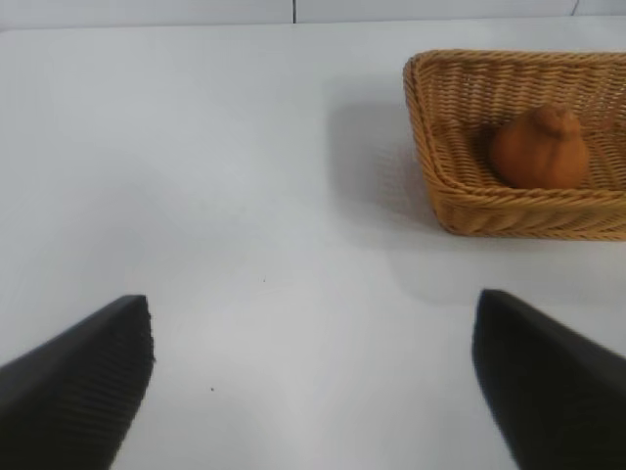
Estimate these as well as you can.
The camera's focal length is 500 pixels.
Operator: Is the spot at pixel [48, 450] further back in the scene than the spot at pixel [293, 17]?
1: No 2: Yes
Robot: 1
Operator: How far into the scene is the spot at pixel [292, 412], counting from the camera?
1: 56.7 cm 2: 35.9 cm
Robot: 2
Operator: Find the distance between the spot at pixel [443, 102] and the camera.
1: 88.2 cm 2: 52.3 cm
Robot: 2
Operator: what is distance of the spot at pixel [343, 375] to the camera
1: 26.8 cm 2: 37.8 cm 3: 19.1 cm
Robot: 2
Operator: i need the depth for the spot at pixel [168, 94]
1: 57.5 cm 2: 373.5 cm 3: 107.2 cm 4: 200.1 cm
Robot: 1
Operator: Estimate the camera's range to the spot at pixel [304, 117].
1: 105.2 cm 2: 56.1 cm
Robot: 2
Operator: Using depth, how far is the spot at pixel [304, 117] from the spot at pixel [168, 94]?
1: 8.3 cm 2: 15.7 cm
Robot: 2
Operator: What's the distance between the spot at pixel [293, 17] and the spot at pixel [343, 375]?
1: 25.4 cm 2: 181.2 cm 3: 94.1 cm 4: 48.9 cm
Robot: 4
